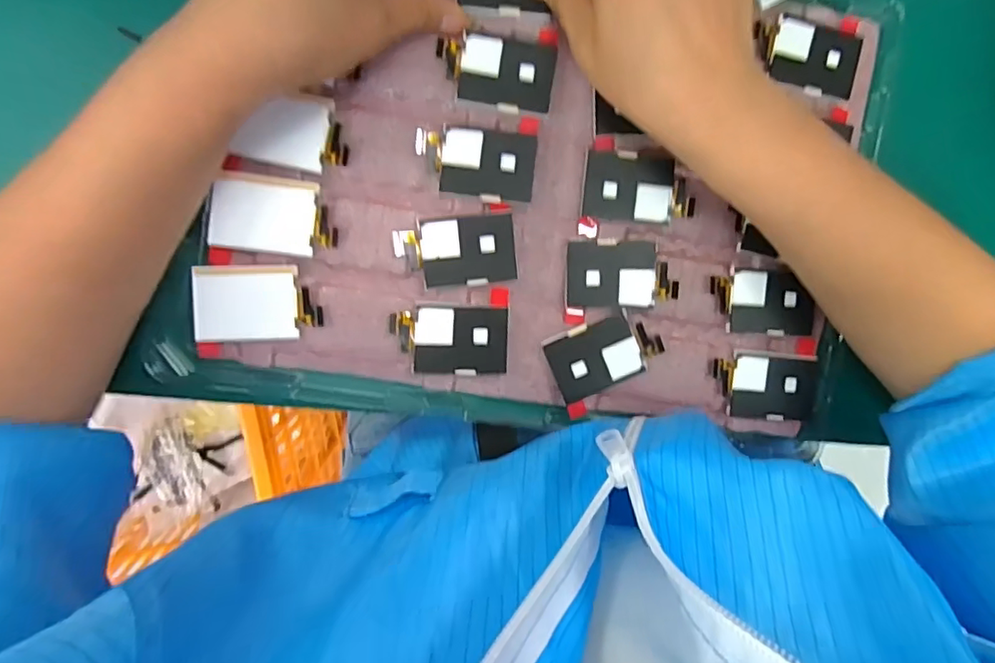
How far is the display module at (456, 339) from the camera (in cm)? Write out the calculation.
Opposite edges: (389, 329), (508, 331)
Real span ~ 6.0 cm
Span in pixels = sqrt((508 - 389)**2 + (331 - 329)**2) = 119 px
Focal length ~ 550 px
Distance from the camera = focal length * real span / span in pixels = 550 * 6.0 / 119 = 27.7 cm
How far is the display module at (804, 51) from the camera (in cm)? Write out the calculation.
Opposite edges: (757, 32), (860, 58)
Real span ~ 5.5 cm
Span in pixels = sqrt((860 - 757)**2 + (58 - 32)**2) = 106 px
Distance from the camera = focal length * real span / span in pixels = 550 * 5.5 / 106 = 28.5 cm
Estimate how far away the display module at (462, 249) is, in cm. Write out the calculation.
Opposite edges: (393, 251), (515, 237)
Real span ~ 6.1 cm
Span in pixels = sqrt((515 - 393)**2 + (251 - 237)**2) = 123 px
Distance from the camera = focal length * real span / span in pixels = 550 * 6.1 / 123 = 27.3 cm
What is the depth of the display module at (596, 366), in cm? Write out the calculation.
Opposite edges: (552, 377), (646, 333)
Real span ~ 5.4 cm
Span in pixels = sqrt((646 - 552)**2 + (377 - 333)**2) = 104 px
Distance from the camera = focal length * real span / span in pixels = 550 * 5.4 / 104 = 28.6 cm
